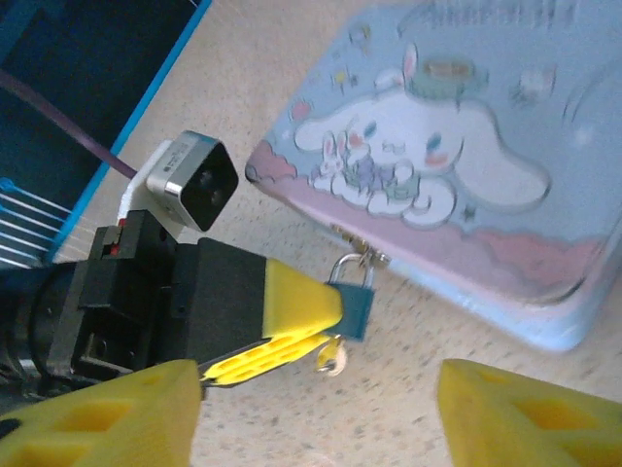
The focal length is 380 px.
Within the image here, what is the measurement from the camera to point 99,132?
2.123ft

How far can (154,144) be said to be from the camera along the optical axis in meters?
0.53

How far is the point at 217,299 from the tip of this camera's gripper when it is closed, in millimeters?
77

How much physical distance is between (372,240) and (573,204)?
0.227ft

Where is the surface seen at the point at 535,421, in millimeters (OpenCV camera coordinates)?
(43, 36, 73)

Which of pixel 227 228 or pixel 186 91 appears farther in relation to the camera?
pixel 186 91

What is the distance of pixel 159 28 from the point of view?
2.185 ft

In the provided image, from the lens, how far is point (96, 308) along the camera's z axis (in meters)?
0.14

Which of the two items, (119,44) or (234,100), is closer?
(234,100)

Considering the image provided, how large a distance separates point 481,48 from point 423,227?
0.09m

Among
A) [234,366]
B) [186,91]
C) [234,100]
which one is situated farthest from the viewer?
[186,91]

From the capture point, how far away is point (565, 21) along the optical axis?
0.470 ft

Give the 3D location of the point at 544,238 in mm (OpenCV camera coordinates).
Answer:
(73, 0, 118)

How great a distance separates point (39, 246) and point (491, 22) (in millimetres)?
716

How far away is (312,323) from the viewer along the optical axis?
0.531 ft

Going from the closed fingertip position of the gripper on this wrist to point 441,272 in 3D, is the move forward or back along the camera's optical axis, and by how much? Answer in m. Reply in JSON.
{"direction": "forward", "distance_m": 0.039}

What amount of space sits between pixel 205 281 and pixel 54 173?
60.5cm

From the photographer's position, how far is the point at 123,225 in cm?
16.0

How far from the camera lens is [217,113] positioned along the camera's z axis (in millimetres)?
452

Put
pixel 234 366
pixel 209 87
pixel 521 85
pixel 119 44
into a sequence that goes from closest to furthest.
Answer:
pixel 521 85 → pixel 234 366 → pixel 209 87 → pixel 119 44

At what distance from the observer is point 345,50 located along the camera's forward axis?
0.22 meters

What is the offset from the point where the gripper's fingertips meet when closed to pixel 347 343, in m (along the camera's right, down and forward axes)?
(0.020, 0.029, 0.135)

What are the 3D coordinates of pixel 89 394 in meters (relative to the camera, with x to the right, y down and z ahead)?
(-0.044, 0.031, 0.074)

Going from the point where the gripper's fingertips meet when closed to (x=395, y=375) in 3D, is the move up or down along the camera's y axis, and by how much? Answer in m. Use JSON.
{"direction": "down", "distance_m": 0.040}

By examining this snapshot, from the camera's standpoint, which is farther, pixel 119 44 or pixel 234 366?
pixel 119 44

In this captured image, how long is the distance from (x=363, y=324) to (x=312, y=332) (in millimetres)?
23

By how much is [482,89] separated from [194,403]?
0.499 feet
